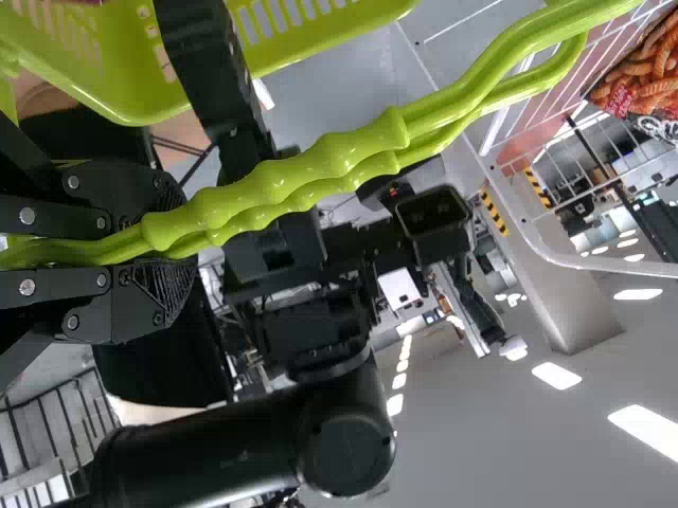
Q: Tell me the distance between the camera and the spot at pixel (x=370, y=91). Roughly is fine. Reply in plain English.
A: Around 215 cm.
Q: depth from camera for the spot at pixel (x=339, y=348)
Roughly is fine. Reply in plain English.
A: I'd estimate 33 cm.
Q: Is the spot at pixel (x=659, y=51) nearer than 20 cm to the camera or not? (Y/N)
A: N
Q: Estimate how far from the lens the spot at pixel (x=386, y=250) is. Roughly is fine. Reply in plain English.
A: It's about 28 cm away.
Q: Identify the one closer to the camera: the spot at pixel (x=458, y=241) or the spot at pixel (x=128, y=355). Reply in plain English.
A: The spot at pixel (x=458, y=241), it seems.
Q: Depth reading at the spot at pixel (x=113, y=355)? Roughly is fine. Reply in plain English.
A: It's 110 cm away.
Q: Give the 3D distance separating the spot at pixel (x=339, y=348) and the spot at pixel (x=128, y=355). Roughly is fine. Reply in plain English.
A: Best guess: 96 cm.
